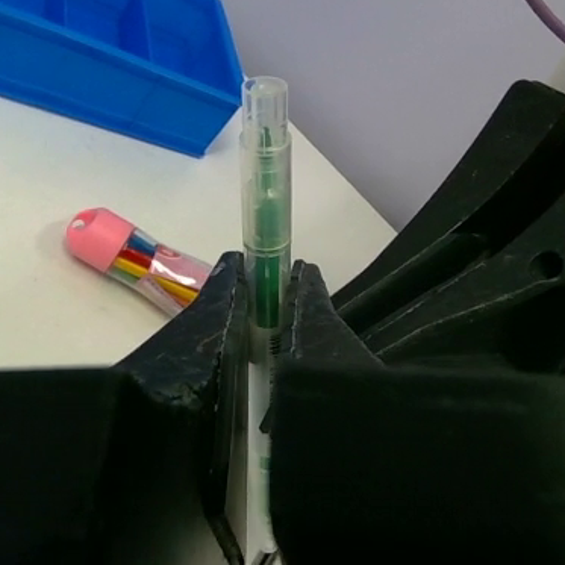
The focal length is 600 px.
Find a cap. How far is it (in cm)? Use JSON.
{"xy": [96, 235], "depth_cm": 43.2}
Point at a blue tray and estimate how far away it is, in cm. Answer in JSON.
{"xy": [15, 31], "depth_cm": 46.2}
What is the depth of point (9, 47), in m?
0.472
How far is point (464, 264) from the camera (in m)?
0.167
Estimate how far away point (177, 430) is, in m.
0.047
